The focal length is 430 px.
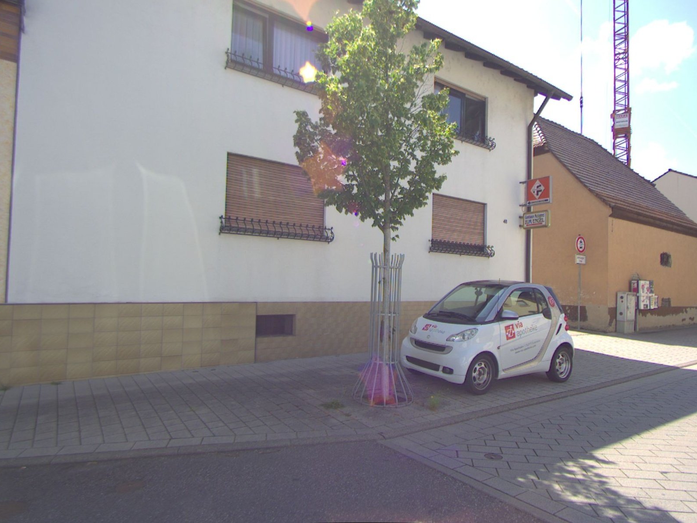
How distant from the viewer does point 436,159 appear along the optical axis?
6.12 m

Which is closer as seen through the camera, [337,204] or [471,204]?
[337,204]

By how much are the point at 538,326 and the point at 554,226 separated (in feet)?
36.8

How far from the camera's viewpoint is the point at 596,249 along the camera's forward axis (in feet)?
49.1

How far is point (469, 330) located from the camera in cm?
587

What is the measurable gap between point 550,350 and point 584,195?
1081cm

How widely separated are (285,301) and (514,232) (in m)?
7.18

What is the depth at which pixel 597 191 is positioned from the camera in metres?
15.1

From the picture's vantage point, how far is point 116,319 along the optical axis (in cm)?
651

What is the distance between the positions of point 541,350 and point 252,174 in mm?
5698

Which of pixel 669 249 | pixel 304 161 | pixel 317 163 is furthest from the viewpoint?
pixel 669 249

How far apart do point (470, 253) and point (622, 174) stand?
47.3 feet

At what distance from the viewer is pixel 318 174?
5.64 metres

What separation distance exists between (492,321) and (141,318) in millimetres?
5282

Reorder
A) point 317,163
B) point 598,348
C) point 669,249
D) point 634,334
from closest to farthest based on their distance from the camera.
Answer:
point 317,163, point 598,348, point 634,334, point 669,249

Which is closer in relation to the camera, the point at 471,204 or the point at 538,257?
the point at 471,204

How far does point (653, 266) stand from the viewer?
1701 centimetres

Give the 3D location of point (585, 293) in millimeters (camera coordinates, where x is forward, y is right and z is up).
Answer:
(15250, 8633, -1140)

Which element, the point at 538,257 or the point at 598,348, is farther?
the point at 538,257

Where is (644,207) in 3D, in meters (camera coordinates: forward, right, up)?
(16.86, 11.97, 2.11)

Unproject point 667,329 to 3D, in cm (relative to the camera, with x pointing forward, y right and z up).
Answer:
(1504, 1157, -237)

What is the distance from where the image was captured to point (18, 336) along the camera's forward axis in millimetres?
5873

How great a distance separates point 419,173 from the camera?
618 cm
